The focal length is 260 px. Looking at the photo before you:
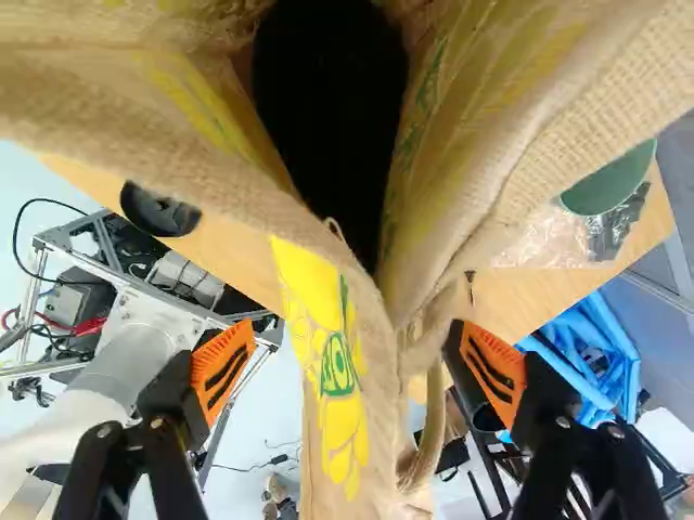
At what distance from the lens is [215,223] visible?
0.356 m

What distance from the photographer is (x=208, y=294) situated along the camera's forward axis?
714 mm

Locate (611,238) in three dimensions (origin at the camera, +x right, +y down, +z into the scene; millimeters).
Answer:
(415, -52, 419)

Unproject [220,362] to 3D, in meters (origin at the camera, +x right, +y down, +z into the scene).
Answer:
(-0.073, 0.049, 0.137)

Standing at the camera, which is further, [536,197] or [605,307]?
[605,307]

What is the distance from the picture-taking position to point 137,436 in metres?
0.102

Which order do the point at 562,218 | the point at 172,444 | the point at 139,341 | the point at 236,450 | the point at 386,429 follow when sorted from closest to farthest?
the point at 172,444
the point at 386,429
the point at 562,218
the point at 139,341
the point at 236,450

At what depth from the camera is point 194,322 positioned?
0.598 m

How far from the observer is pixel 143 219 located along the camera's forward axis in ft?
1.099

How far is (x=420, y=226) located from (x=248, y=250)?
33.2cm

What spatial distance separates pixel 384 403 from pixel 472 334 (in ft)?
0.262

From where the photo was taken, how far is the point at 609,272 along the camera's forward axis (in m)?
0.460

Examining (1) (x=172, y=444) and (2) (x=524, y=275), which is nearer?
(1) (x=172, y=444)

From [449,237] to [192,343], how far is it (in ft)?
2.349

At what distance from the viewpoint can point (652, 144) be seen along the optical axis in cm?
20.3

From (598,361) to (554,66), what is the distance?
205.3 cm

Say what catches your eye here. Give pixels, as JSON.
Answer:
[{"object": "looped handle", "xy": [431, 428]}]

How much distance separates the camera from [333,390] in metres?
0.256
